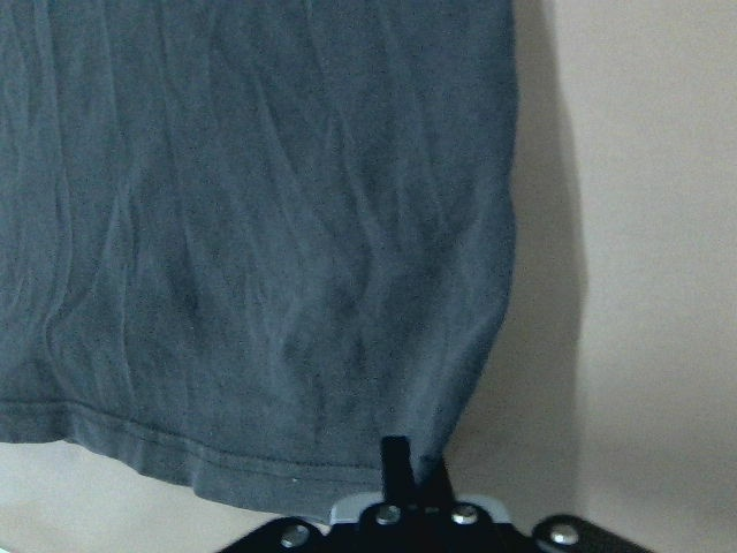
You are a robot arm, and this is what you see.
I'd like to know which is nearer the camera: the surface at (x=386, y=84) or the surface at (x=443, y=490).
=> The surface at (x=443, y=490).
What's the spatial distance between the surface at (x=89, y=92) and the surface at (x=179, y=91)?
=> About 5cm.
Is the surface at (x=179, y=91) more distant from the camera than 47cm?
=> Nope.
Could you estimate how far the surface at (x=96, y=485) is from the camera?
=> About 25cm.
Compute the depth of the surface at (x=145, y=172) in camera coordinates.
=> About 20cm.
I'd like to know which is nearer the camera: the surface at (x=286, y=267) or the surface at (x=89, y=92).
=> The surface at (x=286, y=267).
